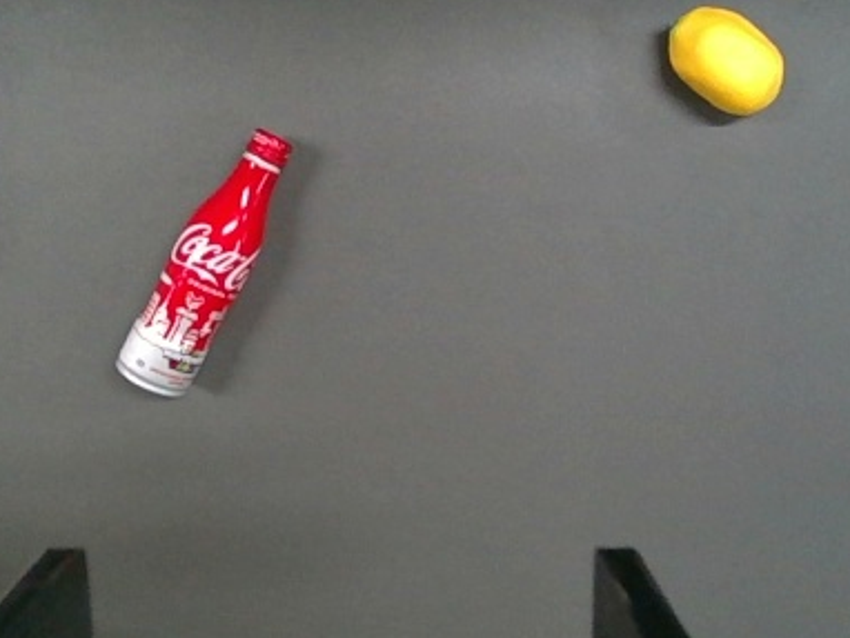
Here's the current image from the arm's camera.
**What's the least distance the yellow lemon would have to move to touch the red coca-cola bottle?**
about 257 mm

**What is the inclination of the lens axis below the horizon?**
about 81 deg

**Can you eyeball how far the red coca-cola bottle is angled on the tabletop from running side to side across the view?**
about 61 deg

